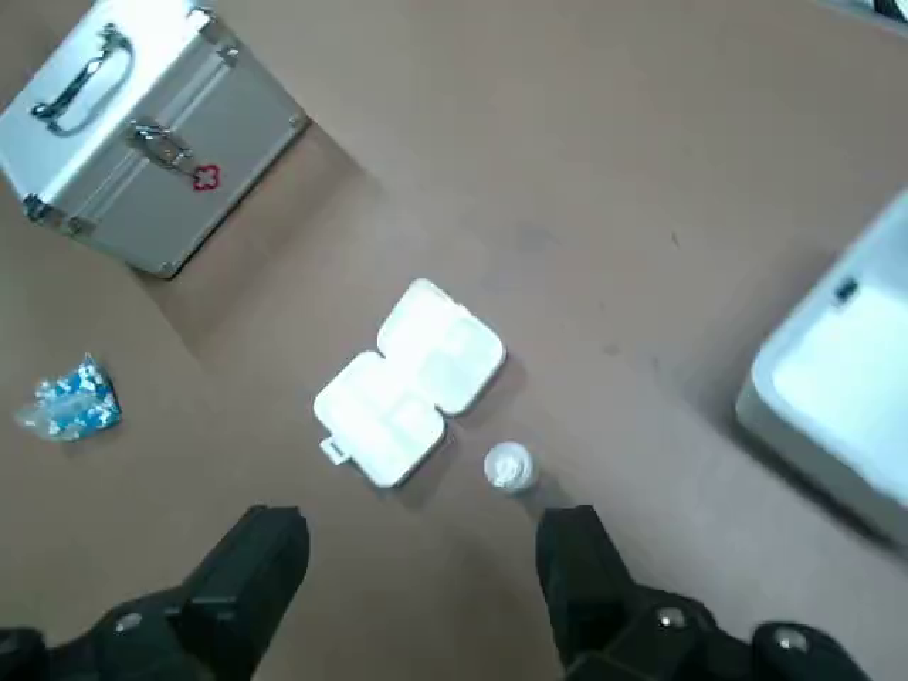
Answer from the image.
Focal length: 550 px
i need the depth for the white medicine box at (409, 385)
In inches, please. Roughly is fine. 18 in
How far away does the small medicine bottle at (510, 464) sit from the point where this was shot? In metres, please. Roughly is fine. 0.38 m
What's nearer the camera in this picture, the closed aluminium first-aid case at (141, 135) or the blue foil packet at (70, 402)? the closed aluminium first-aid case
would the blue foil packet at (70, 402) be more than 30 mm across yes
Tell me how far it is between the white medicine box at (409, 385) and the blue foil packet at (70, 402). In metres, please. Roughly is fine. 0.39 m
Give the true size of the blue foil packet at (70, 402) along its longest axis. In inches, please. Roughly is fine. 4 in
